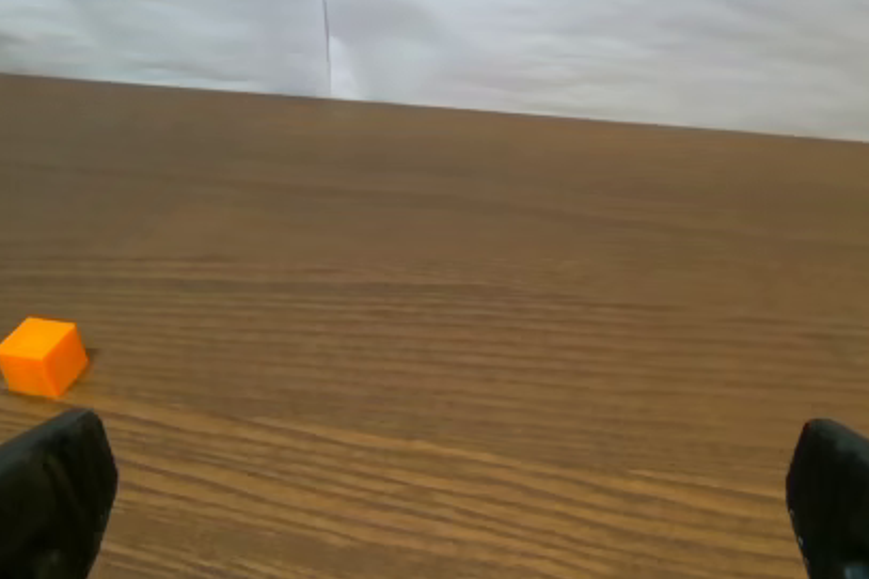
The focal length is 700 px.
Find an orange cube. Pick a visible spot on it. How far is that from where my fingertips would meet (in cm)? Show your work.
Where the fingertips would meet: at (451, 455), depth ≈ 9.9 cm
Orange cube: at (41, 357), depth ≈ 32.9 cm
Ahead = object depth − fingertip depth = 32.9 − 9.9 = 23.0 cm
Right of the fingertips ≈ -19.3 cm
Down from the fingertips ≈ 2.5 cm
Distance = √(ahead² + right² + down²) = √(23.0² + (-19.3)² + 2.5²) = 30.1 cm
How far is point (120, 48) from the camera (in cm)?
67.5
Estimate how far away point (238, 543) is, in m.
0.274
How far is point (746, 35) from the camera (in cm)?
57.1
